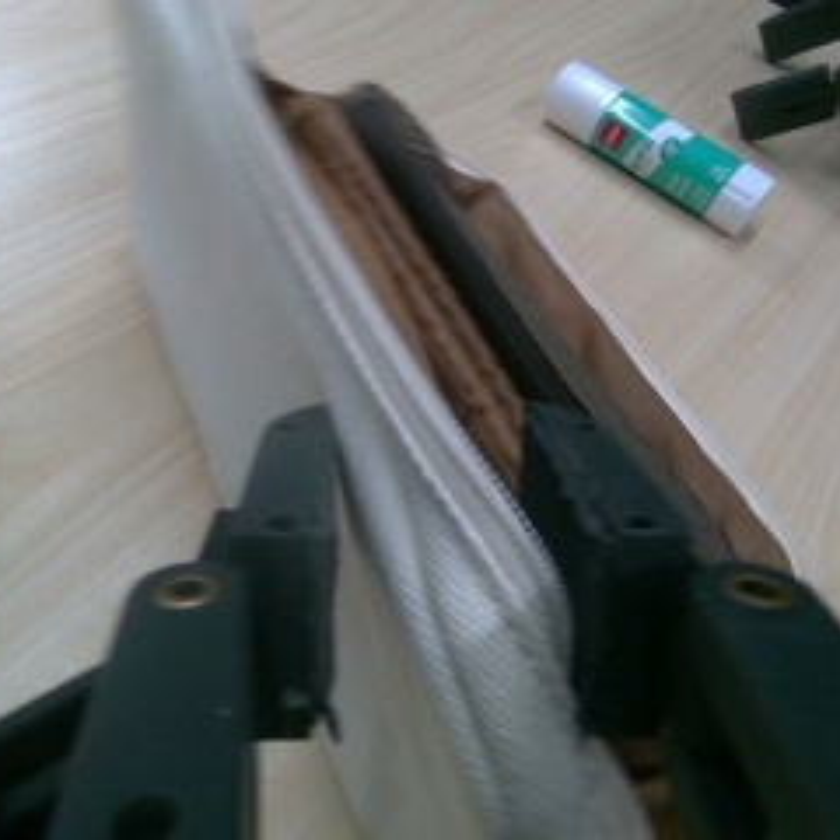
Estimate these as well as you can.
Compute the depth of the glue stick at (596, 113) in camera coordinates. The depth of the glue stick at (596, 113) is 310 mm.
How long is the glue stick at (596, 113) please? From one end to the other, the glue stick at (596, 113) is roughly 94 mm.
